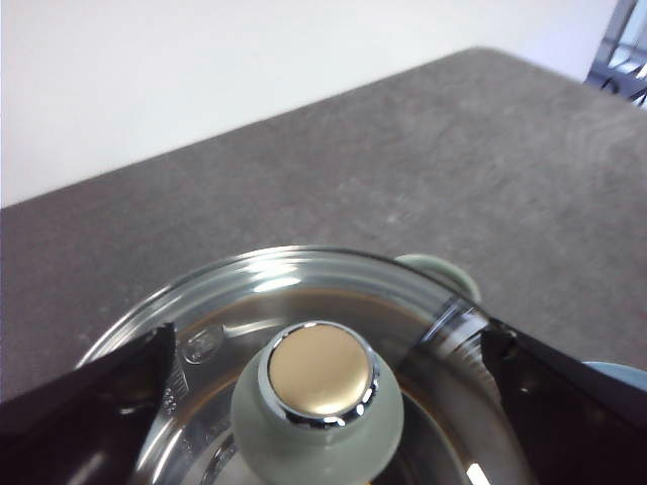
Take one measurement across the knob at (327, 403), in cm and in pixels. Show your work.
True span ≈ 7.3 cm
Opposite edges: (232, 403), (401, 403)
Apparent span = 401 - 232 = 169 px
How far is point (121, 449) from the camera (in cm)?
10.3
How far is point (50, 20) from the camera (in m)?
0.468
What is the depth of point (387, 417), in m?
0.188
